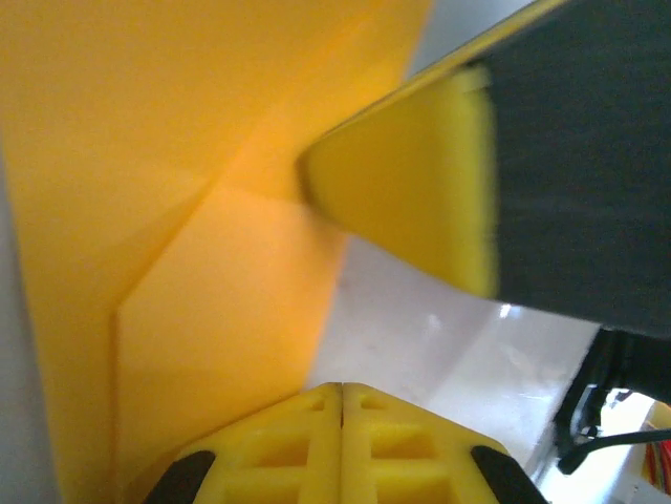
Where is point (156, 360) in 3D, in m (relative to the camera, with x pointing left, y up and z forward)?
(0.031, -0.019, 0.072)

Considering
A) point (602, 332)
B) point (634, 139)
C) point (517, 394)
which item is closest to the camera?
point (634, 139)

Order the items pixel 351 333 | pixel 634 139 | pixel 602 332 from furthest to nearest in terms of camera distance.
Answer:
pixel 602 332
pixel 351 333
pixel 634 139

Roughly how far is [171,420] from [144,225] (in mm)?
36

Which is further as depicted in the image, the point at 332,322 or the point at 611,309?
the point at 332,322

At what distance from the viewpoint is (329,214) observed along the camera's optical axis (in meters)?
0.08

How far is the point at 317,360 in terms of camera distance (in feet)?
0.33

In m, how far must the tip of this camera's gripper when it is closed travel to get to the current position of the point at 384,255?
0.04

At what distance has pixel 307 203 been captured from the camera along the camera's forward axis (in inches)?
3.50

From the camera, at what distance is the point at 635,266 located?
2.37 inches

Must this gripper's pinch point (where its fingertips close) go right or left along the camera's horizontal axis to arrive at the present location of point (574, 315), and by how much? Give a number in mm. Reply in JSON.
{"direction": "right", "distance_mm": 37}

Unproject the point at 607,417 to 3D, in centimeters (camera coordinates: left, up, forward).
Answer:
(-20.1, -12.3, 30.2)

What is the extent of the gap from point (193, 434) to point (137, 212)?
1.71 inches

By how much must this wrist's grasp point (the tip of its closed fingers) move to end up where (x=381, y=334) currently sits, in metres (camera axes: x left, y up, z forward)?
(-0.011, 0.011, 0.024)

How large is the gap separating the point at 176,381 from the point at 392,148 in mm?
56

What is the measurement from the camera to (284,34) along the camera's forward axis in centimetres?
7.7

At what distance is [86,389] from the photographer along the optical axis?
0.07 m

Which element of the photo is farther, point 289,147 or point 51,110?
point 289,147

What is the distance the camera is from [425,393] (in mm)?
141

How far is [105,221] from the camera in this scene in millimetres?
63

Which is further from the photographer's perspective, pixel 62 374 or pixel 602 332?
pixel 602 332

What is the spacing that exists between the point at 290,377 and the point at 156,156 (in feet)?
0.18

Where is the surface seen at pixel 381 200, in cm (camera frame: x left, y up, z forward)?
(-0.8, 0.9, 7.2)

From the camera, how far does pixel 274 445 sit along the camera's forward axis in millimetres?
73

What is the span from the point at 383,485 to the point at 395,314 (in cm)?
6.4

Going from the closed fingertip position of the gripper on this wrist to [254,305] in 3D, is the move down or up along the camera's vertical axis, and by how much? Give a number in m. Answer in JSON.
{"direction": "up", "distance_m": 0.024}
